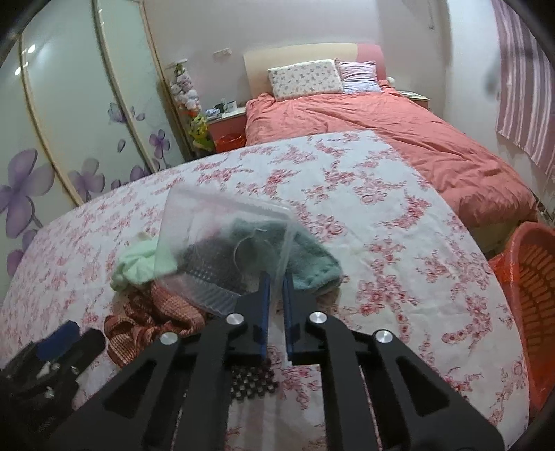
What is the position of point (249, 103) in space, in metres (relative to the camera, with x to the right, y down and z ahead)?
(-0.246, -1.151, 1.754)

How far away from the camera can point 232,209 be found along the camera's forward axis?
0.425 feet

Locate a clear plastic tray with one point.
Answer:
(215,222)

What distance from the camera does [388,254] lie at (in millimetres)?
161

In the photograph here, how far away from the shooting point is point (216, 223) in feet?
0.427

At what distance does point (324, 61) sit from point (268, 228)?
2187mm

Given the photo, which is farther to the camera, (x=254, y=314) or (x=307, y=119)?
(x=307, y=119)

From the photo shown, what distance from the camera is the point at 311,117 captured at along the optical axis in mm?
1240

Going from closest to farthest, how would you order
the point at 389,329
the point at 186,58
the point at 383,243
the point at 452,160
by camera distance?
the point at 389,329, the point at 383,243, the point at 452,160, the point at 186,58

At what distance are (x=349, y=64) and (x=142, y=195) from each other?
2237 millimetres

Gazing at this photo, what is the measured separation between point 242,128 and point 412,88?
214.5 centimetres

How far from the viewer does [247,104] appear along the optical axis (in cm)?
176.1

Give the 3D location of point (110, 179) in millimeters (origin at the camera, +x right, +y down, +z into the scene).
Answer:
(-1073, -305, 1045)

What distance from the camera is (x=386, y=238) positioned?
6.81 inches

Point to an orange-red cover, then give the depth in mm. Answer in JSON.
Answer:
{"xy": [416, 139], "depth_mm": 851}

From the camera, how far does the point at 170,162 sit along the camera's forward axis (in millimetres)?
1828

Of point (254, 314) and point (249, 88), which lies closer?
point (254, 314)

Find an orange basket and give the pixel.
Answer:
(531, 295)

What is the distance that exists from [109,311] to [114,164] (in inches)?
54.80

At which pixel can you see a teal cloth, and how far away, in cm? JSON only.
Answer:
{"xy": [312, 260], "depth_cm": 14.2}

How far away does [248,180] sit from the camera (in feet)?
0.925
